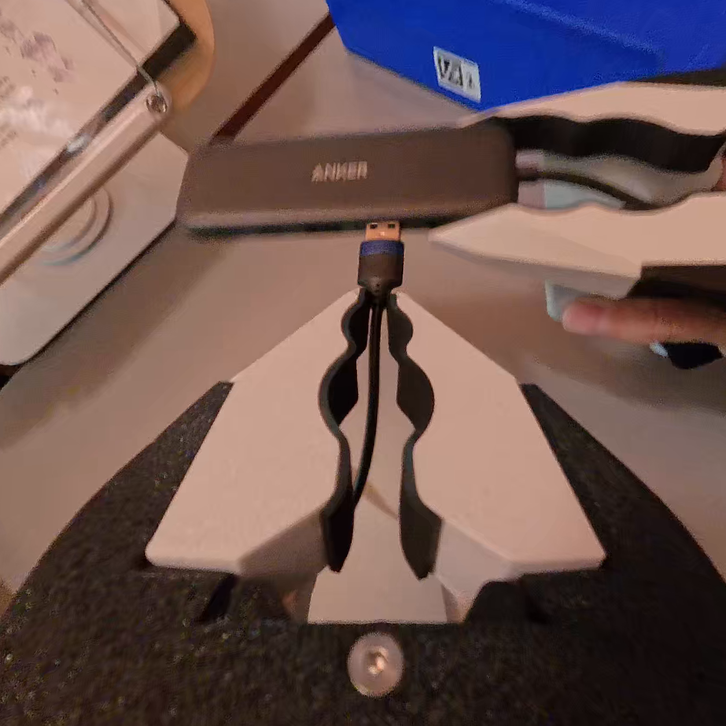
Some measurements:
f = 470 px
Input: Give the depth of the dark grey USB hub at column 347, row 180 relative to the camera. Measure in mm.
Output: 159 millimeters
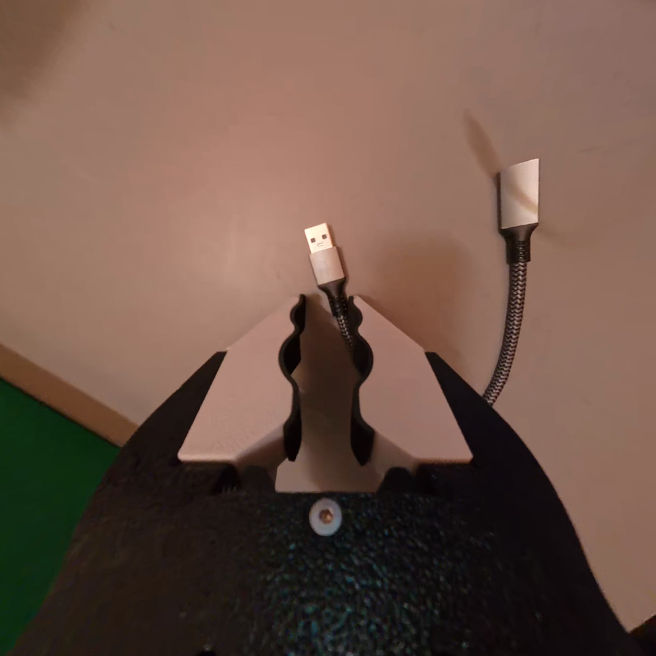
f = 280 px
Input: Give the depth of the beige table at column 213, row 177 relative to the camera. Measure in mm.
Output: 140 millimeters
